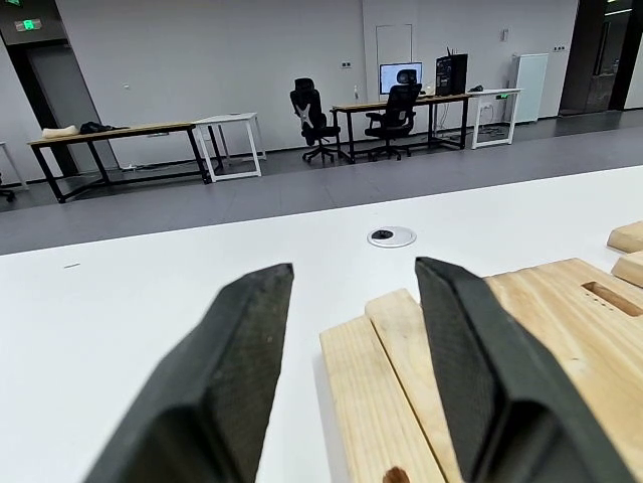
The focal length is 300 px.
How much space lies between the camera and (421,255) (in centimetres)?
33.2

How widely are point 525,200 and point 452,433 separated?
468 mm

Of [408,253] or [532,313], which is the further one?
[408,253]

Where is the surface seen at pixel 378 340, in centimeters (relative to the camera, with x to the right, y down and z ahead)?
(2.4, 5.2, 19.0)

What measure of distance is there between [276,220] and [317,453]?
34.9cm

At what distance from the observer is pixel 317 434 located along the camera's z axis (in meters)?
0.157

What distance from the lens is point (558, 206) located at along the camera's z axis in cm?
42.0

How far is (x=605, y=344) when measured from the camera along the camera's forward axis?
163 millimetres

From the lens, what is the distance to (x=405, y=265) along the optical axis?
1.037 feet

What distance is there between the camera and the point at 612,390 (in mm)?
140

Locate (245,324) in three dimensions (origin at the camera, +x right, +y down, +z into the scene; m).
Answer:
(-0.020, 0.014, 0.064)

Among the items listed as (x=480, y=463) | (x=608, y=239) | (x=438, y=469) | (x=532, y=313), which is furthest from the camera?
(x=608, y=239)

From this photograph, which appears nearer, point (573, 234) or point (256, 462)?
point (256, 462)

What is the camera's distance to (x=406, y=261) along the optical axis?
0.324 meters

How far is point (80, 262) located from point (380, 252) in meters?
0.366

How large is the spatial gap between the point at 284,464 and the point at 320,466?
18 millimetres

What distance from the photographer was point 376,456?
13.1 centimetres

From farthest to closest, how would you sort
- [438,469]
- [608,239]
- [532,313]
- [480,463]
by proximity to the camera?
[608,239], [532,313], [438,469], [480,463]

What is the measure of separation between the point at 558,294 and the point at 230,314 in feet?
0.703

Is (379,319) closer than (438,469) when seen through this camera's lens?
No

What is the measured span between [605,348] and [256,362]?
7.32 inches

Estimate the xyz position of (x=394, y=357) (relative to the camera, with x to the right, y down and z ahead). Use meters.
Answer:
(0.031, 0.057, 0.175)

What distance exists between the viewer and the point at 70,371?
0.218 meters
